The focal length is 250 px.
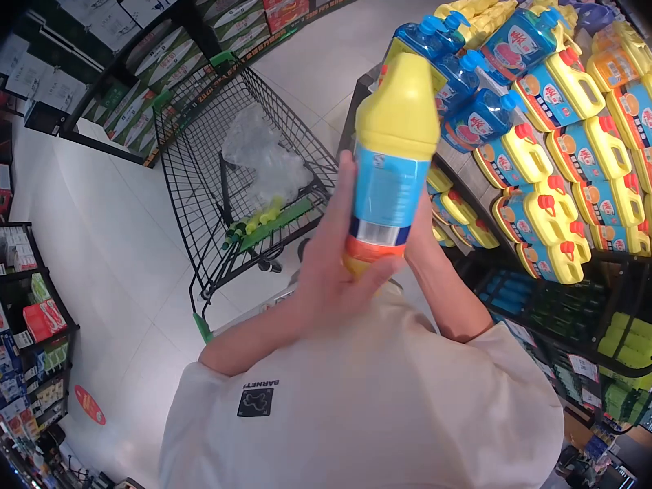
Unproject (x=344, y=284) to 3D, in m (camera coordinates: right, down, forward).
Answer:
(0.017, 0.036, 0.223)

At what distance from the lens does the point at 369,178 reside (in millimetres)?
191

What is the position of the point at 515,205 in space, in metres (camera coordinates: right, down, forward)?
(0.470, -0.101, 0.485)

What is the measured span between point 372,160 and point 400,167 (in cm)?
2.2

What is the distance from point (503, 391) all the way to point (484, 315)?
0.16 meters

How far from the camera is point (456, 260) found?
1.17 m

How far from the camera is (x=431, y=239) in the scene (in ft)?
0.94

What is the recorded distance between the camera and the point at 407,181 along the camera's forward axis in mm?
182

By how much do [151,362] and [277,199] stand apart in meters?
1.88

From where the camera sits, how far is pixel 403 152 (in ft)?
0.58

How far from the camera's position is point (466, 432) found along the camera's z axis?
0.14m

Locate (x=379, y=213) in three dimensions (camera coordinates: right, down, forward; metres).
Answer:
(0.044, -0.025, 0.204)

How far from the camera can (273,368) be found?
0.24 meters

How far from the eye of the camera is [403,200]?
192 millimetres

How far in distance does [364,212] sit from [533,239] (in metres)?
0.58

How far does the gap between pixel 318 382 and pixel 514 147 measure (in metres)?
0.59

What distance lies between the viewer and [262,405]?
191 millimetres

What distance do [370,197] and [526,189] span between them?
572 millimetres
